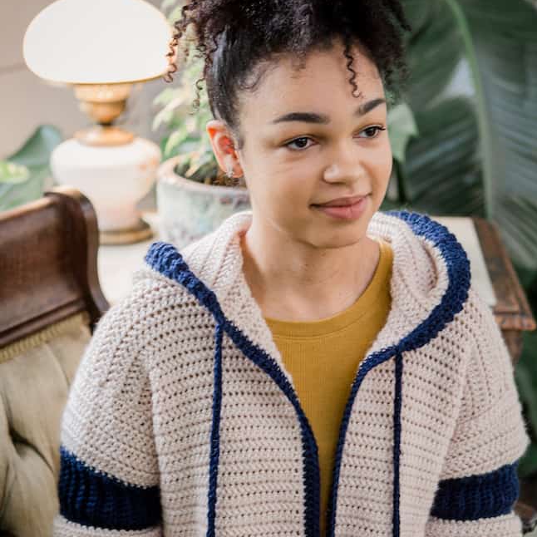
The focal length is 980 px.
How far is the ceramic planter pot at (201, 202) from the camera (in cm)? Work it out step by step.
Edge pixels: (156, 203), (248, 203)
True span ≈ 12.9 cm
Apparent span = 248 - 156 = 92 px
Distance = focal length × true span / apparent span = 980 × 12.9 / 92 = 137.4 cm
